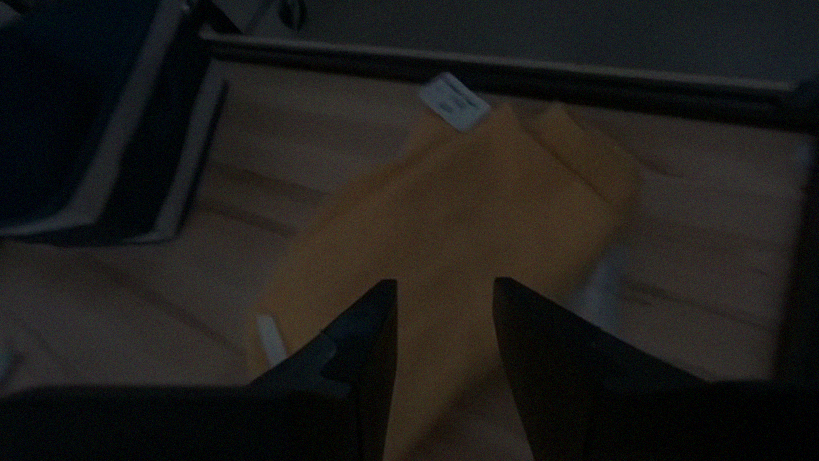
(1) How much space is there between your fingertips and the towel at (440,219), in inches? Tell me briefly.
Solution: Estimated at 7.3 inches.
